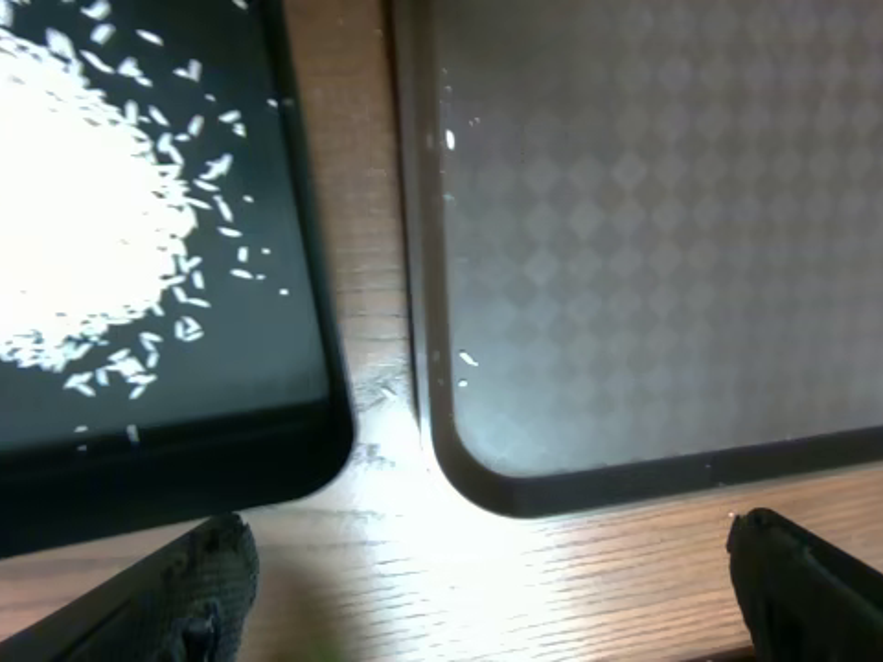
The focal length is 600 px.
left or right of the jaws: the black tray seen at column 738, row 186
right
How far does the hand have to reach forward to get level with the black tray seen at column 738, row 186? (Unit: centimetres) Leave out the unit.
17.6
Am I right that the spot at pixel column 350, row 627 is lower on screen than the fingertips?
yes
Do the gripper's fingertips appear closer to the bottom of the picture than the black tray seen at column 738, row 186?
yes
